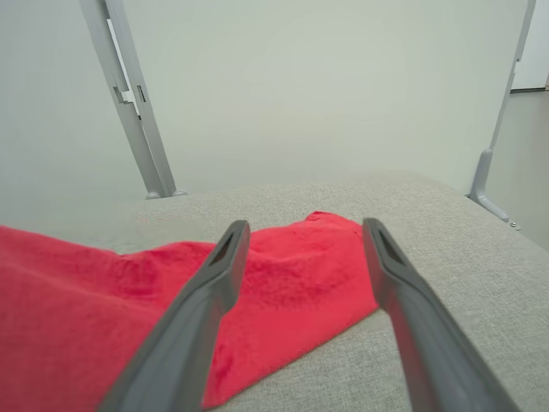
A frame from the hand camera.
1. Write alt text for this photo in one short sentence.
A red cloth lies on a speckled grey surface in front of pale panels, between two dark gripper fingers.
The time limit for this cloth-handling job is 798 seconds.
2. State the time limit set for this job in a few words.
798 seconds
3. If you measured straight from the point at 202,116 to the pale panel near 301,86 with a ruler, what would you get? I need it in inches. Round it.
10 inches.
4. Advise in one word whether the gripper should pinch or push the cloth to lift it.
Pinch
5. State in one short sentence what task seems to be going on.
A gripper seems to be about to grasp or move a red cloth on a grey surface.
